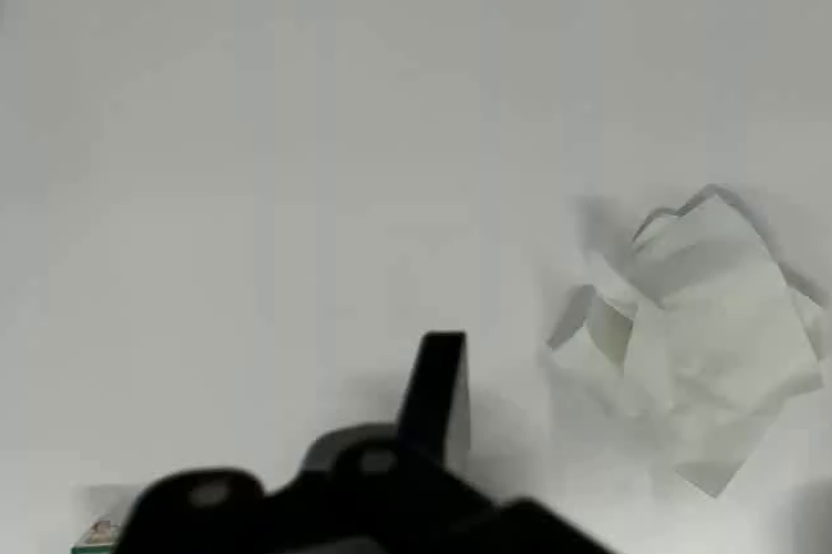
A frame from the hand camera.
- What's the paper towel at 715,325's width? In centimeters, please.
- 11.9 cm.
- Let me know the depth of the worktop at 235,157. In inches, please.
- 19.5 in.
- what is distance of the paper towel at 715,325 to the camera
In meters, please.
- 0.508 m.
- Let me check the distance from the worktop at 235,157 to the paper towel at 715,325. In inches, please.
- 10.6 in.
